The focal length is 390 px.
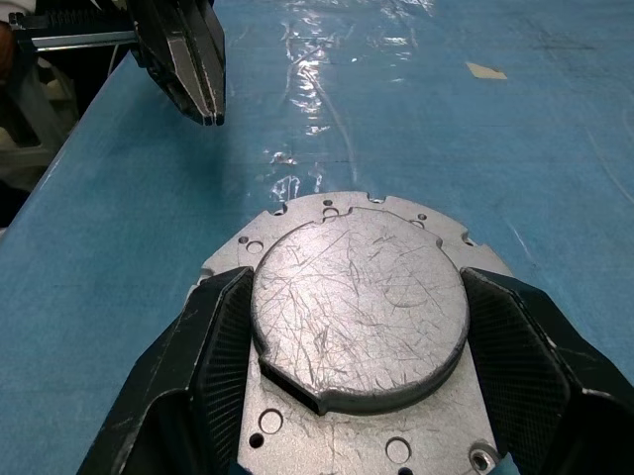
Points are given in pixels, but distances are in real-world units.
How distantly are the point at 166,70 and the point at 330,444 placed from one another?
132mm

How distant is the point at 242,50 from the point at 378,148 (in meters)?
0.16

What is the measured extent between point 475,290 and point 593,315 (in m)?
0.10

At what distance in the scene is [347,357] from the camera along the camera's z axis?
0.268 feet

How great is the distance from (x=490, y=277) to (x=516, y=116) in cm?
20.5

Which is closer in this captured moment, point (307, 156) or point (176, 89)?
point (176, 89)

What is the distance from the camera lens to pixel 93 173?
210 mm

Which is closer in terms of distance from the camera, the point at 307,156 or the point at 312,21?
the point at 307,156

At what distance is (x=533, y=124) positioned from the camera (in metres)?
0.24

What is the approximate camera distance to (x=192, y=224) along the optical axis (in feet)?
0.60

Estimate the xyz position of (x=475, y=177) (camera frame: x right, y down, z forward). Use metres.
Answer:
(0.088, -0.033, 0.208)

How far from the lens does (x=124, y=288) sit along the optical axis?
16.0 centimetres

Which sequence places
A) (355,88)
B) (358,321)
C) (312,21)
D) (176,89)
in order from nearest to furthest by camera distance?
(358,321) → (176,89) → (355,88) → (312,21)

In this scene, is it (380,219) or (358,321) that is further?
(380,219)

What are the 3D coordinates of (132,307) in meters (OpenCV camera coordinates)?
(-0.070, 0.027, 0.154)

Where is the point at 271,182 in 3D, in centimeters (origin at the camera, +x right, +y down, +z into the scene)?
(-2.0, -2.9, 20.3)

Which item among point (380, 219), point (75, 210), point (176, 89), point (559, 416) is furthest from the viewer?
point (75, 210)

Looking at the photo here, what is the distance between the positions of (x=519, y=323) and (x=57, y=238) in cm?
18.9

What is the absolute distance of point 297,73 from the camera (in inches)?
11.16

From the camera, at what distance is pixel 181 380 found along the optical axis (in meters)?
0.06

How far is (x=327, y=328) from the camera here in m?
0.09

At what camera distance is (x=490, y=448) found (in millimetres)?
75

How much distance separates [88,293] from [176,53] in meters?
0.10
